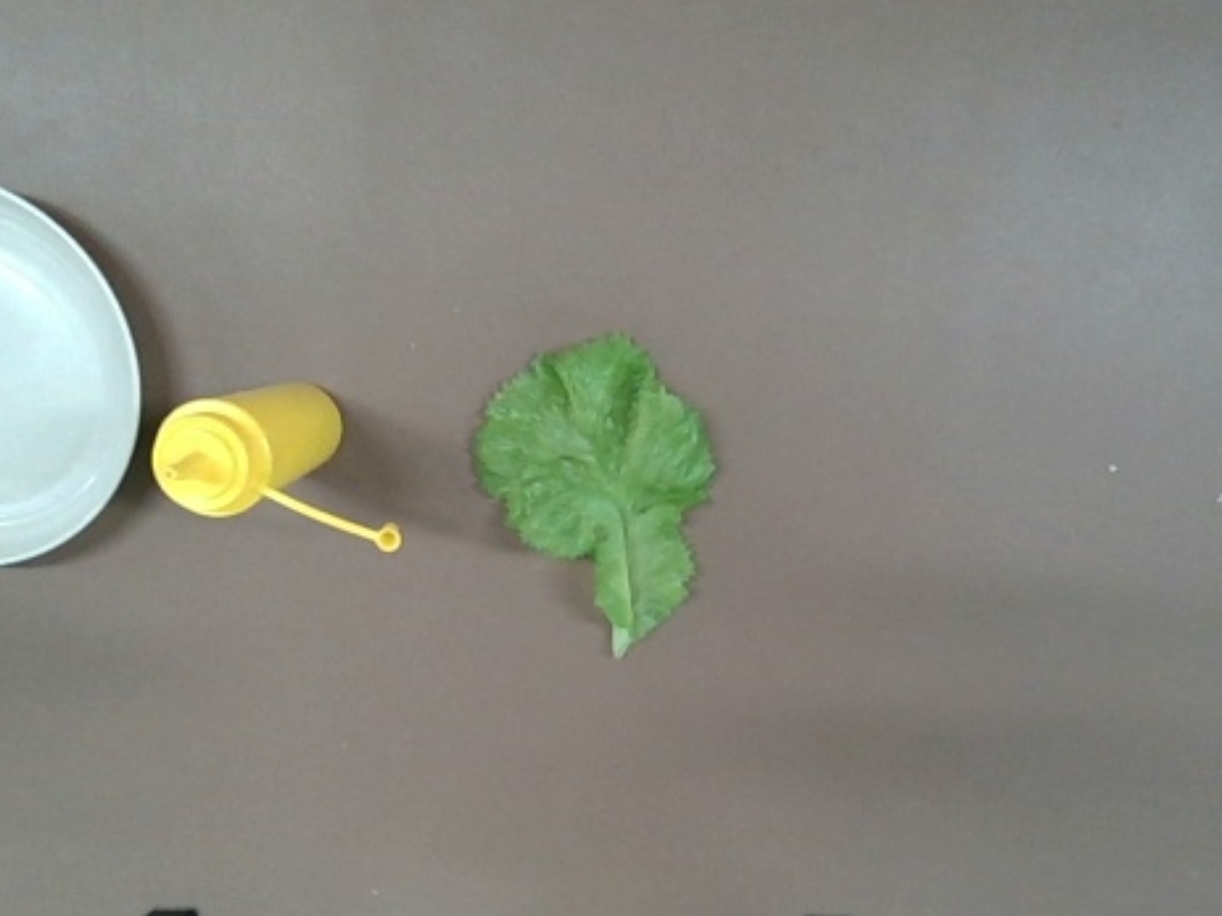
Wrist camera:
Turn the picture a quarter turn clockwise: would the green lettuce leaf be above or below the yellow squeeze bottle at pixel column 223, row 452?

Below

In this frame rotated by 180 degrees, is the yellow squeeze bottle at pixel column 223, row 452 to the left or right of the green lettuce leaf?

Right

